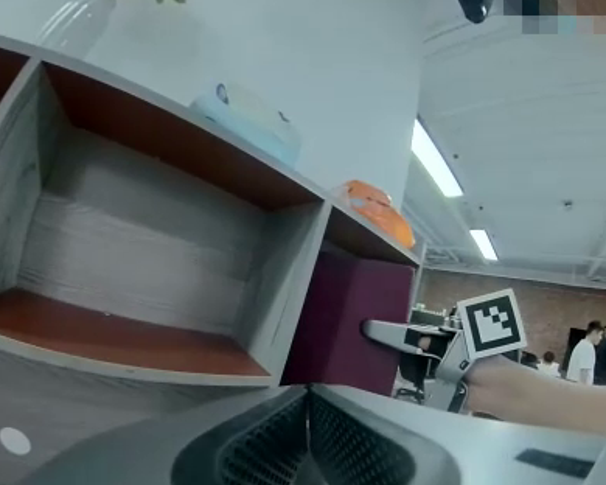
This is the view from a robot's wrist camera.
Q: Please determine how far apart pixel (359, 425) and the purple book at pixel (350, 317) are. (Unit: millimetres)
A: 251 millimetres
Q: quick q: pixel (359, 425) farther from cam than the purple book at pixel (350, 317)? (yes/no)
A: no
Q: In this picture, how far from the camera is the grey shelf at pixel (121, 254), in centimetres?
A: 24.9 centimetres
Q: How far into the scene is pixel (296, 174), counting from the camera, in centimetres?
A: 24.3 centimetres
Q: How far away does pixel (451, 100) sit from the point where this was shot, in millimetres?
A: 1638 millimetres
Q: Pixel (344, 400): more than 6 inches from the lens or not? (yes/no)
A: no
